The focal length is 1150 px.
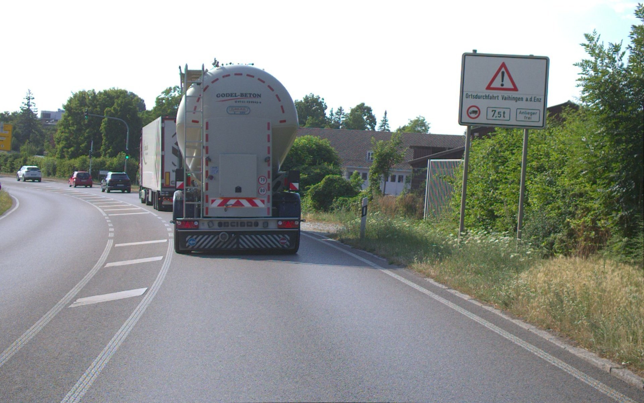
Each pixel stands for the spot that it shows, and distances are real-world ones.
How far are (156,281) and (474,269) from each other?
16.0 feet

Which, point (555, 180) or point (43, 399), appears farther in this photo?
point (555, 180)

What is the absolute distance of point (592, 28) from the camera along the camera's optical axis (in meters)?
19.8

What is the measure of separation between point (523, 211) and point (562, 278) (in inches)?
456

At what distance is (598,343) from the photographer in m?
10.3

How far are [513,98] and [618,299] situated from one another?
8.69 metres

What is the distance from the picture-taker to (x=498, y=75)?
1996cm

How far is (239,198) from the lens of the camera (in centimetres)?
2221

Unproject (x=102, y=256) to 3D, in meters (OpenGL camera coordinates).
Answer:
(-4.18, -1.13, -22.07)

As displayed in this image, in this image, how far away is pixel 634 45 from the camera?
787 inches

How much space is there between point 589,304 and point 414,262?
8976mm

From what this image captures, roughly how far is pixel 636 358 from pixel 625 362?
192 mm

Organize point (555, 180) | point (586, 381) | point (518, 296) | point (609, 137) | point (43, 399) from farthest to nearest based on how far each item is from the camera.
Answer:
1. point (555, 180)
2. point (609, 137)
3. point (518, 296)
4. point (586, 381)
5. point (43, 399)

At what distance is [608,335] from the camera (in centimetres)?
1030

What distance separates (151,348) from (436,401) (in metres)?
3.33

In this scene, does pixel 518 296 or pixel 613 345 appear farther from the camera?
pixel 518 296

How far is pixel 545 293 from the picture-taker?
43.4 ft

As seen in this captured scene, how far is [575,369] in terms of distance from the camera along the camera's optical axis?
9.42 m

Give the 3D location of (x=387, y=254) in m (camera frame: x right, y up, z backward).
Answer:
(1.36, -1.13, -23.01)

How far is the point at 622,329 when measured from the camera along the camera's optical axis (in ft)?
32.6

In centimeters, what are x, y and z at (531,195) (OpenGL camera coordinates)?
(454, 3, -2467)

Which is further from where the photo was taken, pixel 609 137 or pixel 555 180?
pixel 555 180

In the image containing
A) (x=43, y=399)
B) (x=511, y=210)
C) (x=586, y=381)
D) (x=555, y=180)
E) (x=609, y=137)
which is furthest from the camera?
(x=511, y=210)
